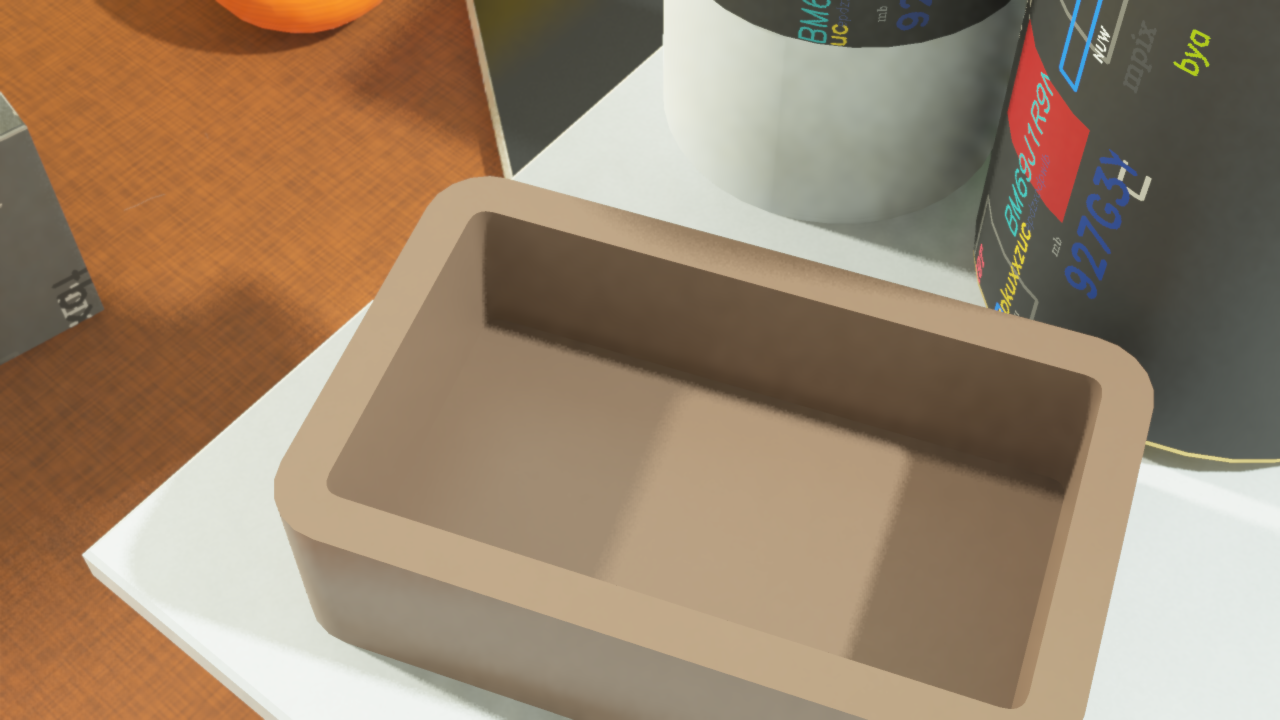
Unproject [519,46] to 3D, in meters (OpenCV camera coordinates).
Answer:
(-0.039, -0.102, 0.556)

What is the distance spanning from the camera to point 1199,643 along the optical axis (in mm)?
239

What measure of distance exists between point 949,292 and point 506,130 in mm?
280

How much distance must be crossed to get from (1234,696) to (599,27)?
0.374 m

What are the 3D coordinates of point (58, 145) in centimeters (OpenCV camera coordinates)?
(-18.6, -6.9, 54.4)

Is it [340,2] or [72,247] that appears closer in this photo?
[72,247]

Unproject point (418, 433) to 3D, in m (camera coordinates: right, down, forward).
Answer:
(-0.033, 0.011, 0.252)

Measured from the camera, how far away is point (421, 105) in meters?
0.553

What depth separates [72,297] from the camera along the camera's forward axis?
49.2 cm

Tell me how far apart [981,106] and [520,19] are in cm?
31.2

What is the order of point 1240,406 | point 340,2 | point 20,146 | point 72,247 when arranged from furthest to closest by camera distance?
1. point 340,2
2. point 72,247
3. point 20,146
4. point 1240,406

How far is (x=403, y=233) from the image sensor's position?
1.710ft

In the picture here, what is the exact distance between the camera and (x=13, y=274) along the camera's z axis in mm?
472

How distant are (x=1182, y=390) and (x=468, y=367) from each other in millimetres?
106

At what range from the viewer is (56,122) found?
0.550 metres

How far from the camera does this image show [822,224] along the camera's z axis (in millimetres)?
285

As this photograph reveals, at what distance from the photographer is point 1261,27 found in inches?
7.49

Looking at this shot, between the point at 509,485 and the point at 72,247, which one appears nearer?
the point at 509,485

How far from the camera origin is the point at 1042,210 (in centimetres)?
23.9

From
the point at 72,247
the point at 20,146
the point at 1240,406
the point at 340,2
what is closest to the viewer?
the point at 1240,406

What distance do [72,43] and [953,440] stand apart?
0.414 m

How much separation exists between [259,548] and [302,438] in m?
0.031
